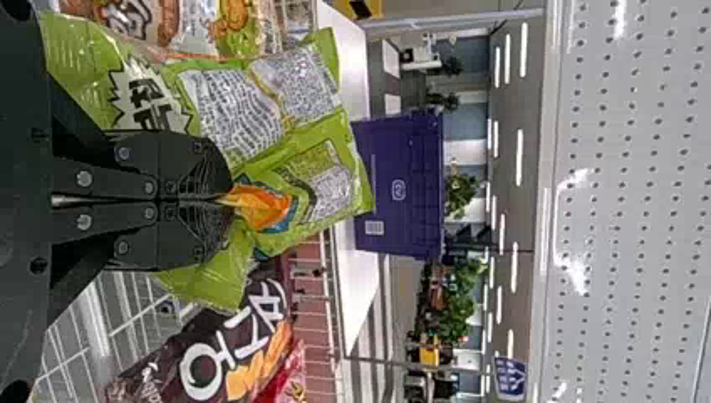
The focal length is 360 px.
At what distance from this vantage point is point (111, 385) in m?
0.257

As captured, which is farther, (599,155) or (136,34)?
(599,155)

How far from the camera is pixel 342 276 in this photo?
1.216 m

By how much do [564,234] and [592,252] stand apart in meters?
0.038

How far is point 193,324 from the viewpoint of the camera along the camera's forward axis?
1.063 feet

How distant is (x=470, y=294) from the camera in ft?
26.919

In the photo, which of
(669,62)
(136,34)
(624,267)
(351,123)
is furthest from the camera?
(351,123)

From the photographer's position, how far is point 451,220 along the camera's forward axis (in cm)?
795.8

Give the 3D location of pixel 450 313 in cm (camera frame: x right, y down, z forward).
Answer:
(212.0, 253.6, 812.9)

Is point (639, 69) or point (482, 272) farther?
point (482, 272)

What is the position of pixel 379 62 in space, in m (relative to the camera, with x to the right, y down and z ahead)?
(0.409, -2.327, 6.159)

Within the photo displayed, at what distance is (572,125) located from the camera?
1.255ft

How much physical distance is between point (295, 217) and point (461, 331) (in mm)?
8614

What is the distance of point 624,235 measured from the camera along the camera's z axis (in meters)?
0.393

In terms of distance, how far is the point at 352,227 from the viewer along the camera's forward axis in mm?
1350

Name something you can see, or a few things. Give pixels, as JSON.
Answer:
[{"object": "green snack bag", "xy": [230, 113]}]

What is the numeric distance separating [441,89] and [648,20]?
36.256 feet

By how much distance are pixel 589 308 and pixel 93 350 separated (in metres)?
0.486
